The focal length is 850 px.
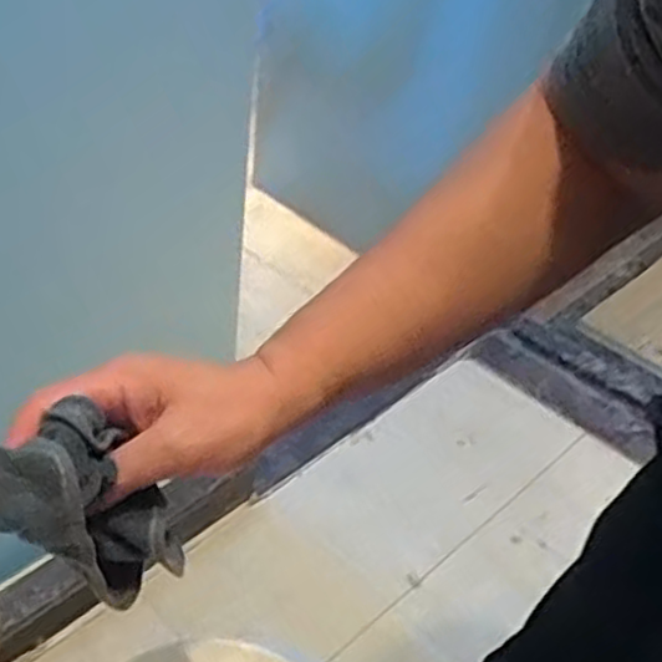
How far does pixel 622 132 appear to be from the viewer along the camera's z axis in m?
0.42

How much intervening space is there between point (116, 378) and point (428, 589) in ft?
3.72

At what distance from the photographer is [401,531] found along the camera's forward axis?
58.77 inches

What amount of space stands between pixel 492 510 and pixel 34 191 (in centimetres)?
95.3

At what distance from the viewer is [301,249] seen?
1.96m

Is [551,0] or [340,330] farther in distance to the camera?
[551,0]

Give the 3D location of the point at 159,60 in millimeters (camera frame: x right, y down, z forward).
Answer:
(-228, -351, 1157)

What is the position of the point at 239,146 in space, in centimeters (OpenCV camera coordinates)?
(-15.3, -29.6, 143.1)

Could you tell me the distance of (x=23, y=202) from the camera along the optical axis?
3.760 ft

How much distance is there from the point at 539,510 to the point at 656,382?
0.40m

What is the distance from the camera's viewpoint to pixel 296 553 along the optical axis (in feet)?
4.62

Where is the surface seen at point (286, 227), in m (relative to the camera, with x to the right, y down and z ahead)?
(-0.103, -0.224, 1.939)

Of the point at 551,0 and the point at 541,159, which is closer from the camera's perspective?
the point at 541,159

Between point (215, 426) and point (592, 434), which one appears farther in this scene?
point (592, 434)

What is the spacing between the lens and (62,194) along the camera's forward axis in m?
1.20

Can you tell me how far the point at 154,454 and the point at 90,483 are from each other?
0.110 ft

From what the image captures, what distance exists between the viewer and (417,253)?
0.44 metres

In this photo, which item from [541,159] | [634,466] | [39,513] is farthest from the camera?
[634,466]

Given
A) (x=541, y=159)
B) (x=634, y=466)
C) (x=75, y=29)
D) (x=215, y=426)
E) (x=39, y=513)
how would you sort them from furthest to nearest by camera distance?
(x=634, y=466), (x=75, y=29), (x=541, y=159), (x=215, y=426), (x=39, y=513)

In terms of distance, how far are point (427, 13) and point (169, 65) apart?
0.72 meters

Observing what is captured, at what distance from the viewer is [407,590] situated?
1.41 m

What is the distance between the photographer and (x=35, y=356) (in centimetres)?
135.5

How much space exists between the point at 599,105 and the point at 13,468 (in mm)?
305
